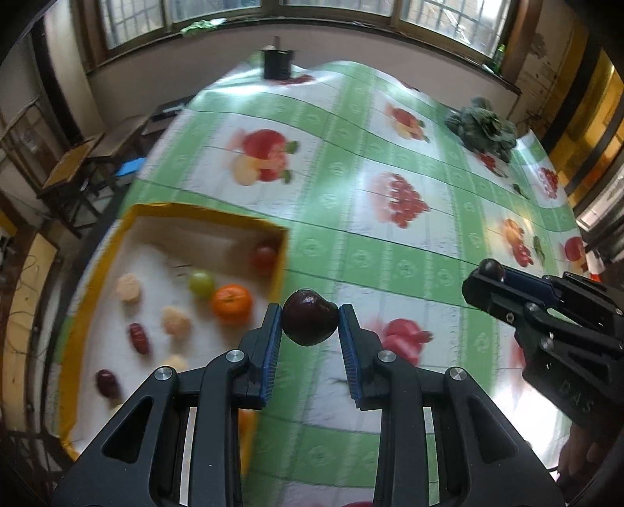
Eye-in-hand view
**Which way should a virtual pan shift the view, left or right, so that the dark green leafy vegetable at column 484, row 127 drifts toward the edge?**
left

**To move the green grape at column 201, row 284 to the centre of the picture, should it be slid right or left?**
right

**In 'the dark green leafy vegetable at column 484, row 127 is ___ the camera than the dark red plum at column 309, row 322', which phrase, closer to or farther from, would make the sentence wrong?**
closer to

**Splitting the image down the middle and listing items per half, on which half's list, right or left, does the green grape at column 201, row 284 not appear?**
right

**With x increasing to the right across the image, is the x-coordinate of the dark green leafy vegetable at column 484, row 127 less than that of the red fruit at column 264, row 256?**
no

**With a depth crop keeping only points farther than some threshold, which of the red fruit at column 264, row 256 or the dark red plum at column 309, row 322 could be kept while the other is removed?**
the red fruit

